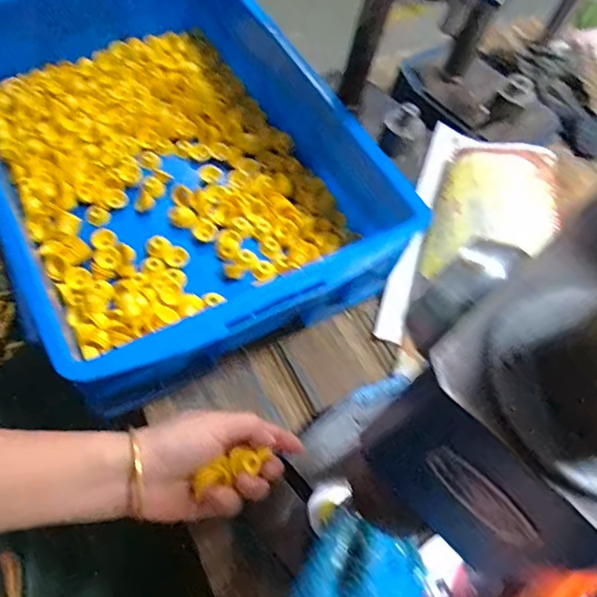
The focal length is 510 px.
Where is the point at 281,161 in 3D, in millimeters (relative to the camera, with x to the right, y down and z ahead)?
(-22, -164, 618)

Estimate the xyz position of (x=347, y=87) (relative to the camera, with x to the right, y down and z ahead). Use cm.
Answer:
(5.5, -24.2, 59.8)

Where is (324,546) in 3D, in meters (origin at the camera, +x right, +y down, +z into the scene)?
(0.017, 0.168, 0.342)

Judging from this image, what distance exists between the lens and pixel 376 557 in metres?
0.328

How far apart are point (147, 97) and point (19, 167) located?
7.94 inches

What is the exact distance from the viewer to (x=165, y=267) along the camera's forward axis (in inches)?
21.07

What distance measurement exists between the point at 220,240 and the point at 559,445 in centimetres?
46.4

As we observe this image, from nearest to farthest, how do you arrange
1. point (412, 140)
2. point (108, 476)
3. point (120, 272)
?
point (108, 476), point (120, 272), point (412, 140)

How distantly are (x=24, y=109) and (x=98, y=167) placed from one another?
144 millimetres

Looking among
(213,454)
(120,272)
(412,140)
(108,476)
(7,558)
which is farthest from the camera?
(412,140)

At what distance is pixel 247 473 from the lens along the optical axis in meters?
0.358

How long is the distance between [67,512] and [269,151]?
0.458m

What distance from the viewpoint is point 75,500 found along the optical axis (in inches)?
11.99

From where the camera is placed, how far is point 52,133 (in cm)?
56.7

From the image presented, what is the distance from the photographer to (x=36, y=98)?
1.977 feet

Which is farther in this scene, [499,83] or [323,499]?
[499,83]

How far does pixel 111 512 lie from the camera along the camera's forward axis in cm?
31.7

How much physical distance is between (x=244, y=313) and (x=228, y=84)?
15.46 inches

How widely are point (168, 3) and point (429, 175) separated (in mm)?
484

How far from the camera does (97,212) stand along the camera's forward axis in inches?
21.54

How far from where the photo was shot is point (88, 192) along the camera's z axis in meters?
0.553

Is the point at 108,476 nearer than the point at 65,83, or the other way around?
the point at 108,476

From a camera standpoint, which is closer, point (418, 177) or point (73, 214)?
point (73, 214)
